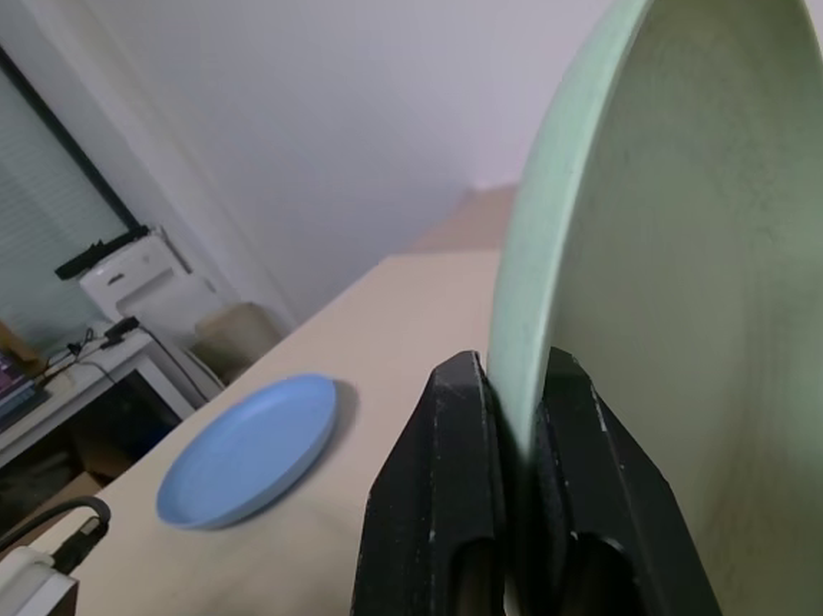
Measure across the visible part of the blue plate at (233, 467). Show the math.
Physical size ≈ 19.0 cm
Edges: (165, 522), (335, 387)
Apparent size = √((335 - 165)² + (522 - 387)²) = 217 px
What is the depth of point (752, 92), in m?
0.15
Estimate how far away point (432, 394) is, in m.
0.07
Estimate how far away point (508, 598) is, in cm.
7.2
